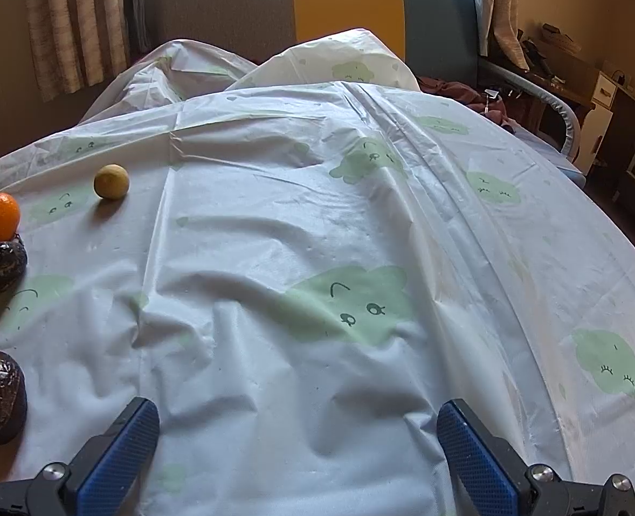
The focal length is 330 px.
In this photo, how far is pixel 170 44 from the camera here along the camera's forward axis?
0.55 m

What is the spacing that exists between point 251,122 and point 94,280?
0.17 meters

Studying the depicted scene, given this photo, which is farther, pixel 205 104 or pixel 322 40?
pixel 322 40

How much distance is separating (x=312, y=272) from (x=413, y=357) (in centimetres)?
5.9

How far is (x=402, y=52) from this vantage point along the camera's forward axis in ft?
3.08

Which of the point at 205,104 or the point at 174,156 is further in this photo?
the point at 205,104

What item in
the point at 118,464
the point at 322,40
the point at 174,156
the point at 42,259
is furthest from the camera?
the point at 322,40

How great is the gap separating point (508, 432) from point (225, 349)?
10.6 centimetres

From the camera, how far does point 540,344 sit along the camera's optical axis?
12.4cm

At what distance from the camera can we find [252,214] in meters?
0.18

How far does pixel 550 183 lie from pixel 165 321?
333 millimetres

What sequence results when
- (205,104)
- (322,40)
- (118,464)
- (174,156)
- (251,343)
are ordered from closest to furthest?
(118,464) < (251,343) < (174,156) < (205,104) < (322,40)

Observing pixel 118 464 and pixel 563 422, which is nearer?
pixel 118 464

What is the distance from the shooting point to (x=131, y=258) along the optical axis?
15.5cm

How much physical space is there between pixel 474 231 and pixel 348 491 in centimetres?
14.7

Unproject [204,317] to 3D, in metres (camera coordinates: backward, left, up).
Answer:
(-0.130, 0.046, -0.024)

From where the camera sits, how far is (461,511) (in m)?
0.07

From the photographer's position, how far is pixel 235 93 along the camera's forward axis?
34.1 centimetres

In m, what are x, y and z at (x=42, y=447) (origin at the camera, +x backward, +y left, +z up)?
(-0.079, 0.107, -0.069)

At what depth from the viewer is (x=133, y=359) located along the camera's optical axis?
113 mm

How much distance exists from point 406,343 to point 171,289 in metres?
0.10

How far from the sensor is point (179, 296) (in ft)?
0.45

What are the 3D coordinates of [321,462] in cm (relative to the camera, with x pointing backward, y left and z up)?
(-9.0, -0.2, -6.4)
